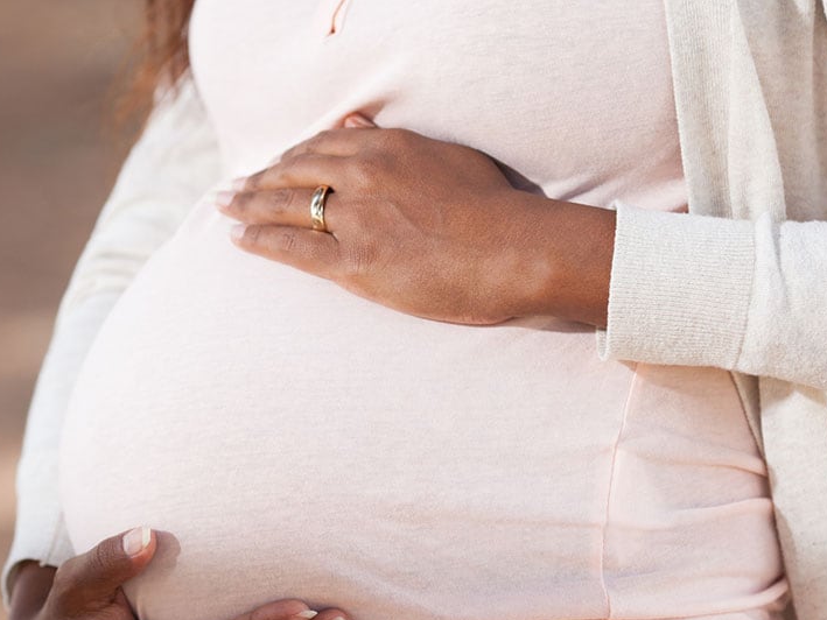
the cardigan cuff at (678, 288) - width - 8 centimeters.
